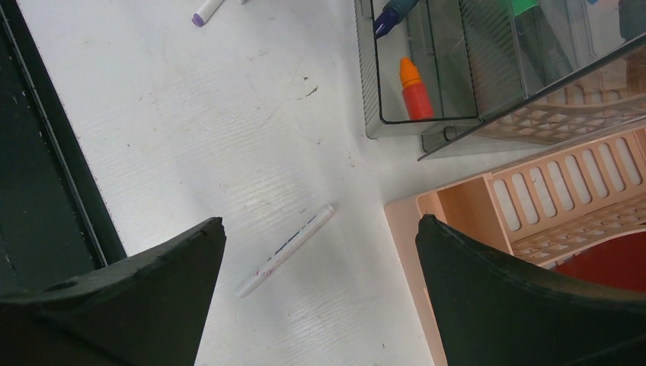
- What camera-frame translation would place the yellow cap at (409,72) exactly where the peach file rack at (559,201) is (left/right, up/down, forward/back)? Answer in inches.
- Right: 7 in / down: 5 in / forward: 3 in
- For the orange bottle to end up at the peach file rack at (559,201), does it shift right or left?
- Right
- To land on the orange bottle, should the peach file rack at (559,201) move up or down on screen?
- Up
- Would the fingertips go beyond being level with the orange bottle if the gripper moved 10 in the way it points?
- Yes
